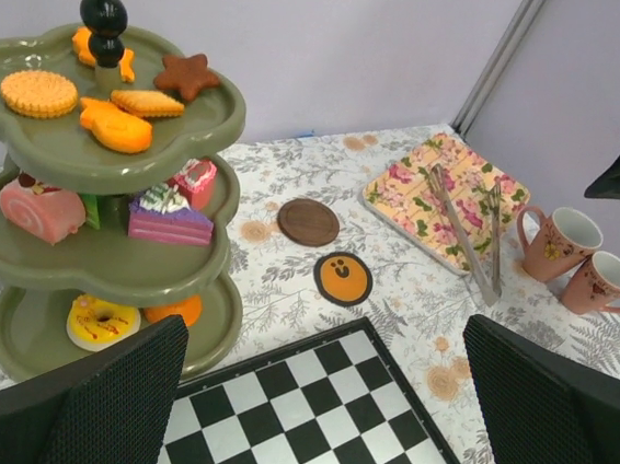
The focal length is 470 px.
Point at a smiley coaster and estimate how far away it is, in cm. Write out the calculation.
Pixel: (343, 277)
Endpoints: (314, 279), (371, 279)
Size in the image = 371 − 314 = 57 px
True size ≈ 8.0 cm
Depth = focal length × true size / size in the image = 470 × 8.0 / 57 = 66.0 cm
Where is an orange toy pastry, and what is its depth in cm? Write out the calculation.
Pixel: (121, 130)
Endpoints: (82, 111), (149, 146)
Size in the image = √((149 − 82)² + (146 − 111)²) = 76 px
True size ≈ 5.2 cm
Depth = focal length × true size / size in the image = 470 × 5.2 / 76 = 32.2 cm
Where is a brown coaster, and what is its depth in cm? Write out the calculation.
Pixel: (307, 220)
Endpoints: (278, 212), (338, 232)
Size in the image = √((338 − 278)² + (232 − 212)²) = 63 px
True size ≈ 8.9 cm
Depth = focal length × true size / size in the image = 470 × 8.9 / 63 = 66.4 cm
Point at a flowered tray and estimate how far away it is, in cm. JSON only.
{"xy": [398, 195], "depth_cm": 77.3}
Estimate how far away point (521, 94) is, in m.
0.882
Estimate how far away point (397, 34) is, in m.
0.737
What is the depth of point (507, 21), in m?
0.836
